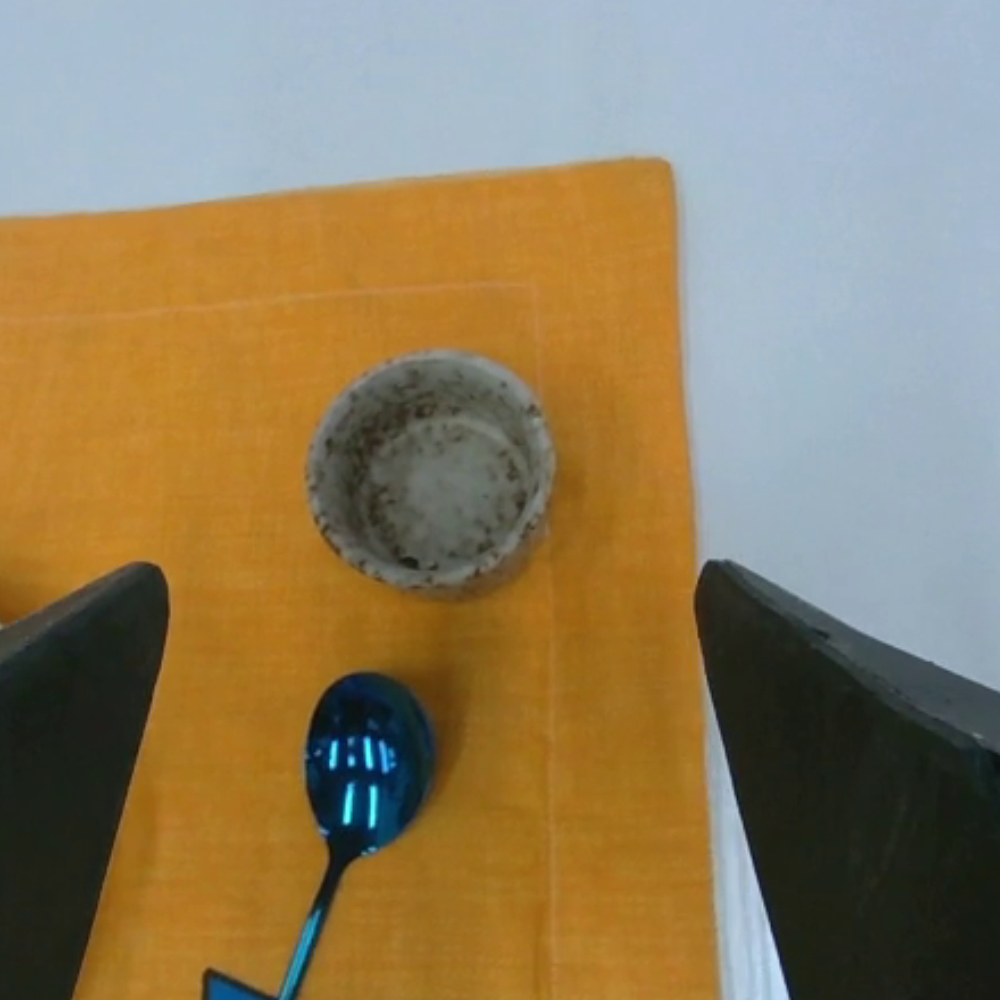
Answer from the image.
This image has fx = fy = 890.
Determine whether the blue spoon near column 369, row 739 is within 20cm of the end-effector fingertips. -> Yes
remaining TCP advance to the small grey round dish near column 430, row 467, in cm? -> Approximately 10.5cm
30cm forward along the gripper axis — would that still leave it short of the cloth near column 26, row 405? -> No
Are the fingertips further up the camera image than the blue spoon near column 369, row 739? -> Yes
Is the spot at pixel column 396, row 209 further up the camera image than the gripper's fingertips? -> Yes
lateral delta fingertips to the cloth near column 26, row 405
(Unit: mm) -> 153mm left
